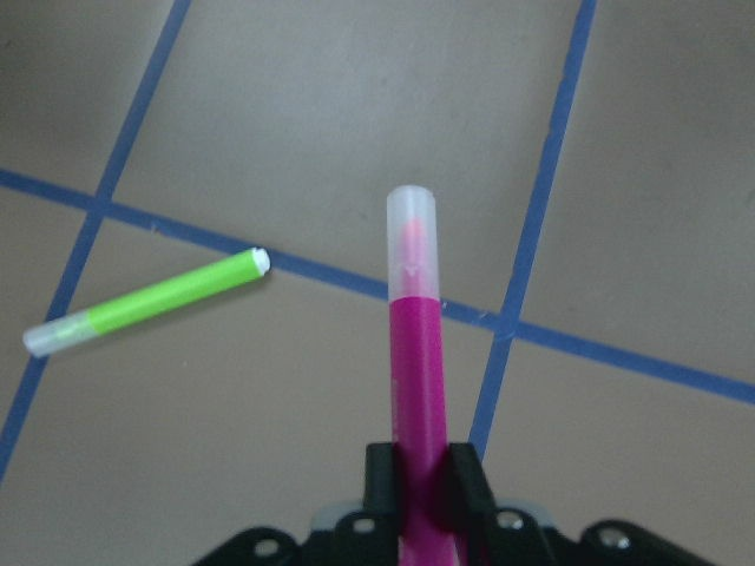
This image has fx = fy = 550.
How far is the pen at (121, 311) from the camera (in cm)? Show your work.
Physical span ≈ 13.3 cm
Opposite edges: (26, 346), (268, 258)
Span in the image = √((268 - 26)² + (346 - 258)²) = 258 px
Distance from the camera = focal length × physical span / span in the image = 550 × 13.3 / 258 = 28.4 cm
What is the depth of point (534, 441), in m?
0.285
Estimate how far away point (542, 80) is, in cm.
32.3
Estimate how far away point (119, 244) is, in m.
0.308
